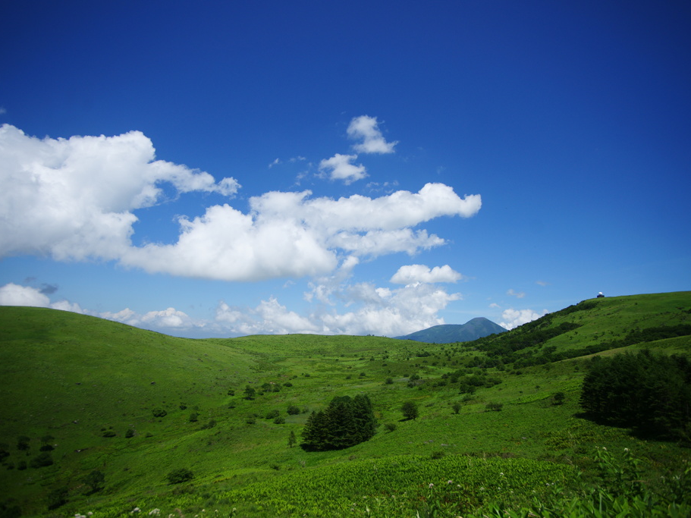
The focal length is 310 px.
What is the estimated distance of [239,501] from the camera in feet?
87.3

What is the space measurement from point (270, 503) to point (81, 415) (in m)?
66.8

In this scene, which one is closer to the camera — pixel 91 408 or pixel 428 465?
pixel 428 465

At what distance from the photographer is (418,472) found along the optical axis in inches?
1073

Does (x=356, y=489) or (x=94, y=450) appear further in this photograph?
(x=94, y=450)

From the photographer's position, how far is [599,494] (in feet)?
13.3

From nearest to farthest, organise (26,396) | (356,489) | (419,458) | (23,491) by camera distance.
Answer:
(356,489)
(419,458)
(23,491)
(26,396)

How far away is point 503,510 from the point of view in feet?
14.0

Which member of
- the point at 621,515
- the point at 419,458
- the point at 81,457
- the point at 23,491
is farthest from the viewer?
the point at 81,457

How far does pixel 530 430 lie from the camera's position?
36.7 meters

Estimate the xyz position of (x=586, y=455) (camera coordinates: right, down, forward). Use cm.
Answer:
(2067, 1687, 2641)

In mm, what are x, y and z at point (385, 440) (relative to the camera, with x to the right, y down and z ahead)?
(5824, 26264, 44320)

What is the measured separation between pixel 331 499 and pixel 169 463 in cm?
4007

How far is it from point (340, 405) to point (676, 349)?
239 feet

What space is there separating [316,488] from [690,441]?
32083mm

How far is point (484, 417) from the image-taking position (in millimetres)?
45760

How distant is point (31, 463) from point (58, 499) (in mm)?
16692

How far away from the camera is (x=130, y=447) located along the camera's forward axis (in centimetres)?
5826

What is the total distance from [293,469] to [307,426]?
1550 centimetres

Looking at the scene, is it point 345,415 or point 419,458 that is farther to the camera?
point 345,415

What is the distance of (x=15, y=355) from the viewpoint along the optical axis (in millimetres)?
78134

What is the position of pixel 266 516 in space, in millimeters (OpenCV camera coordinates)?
(-5727, 18730, 22220)

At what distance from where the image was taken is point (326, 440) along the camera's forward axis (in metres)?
46.6
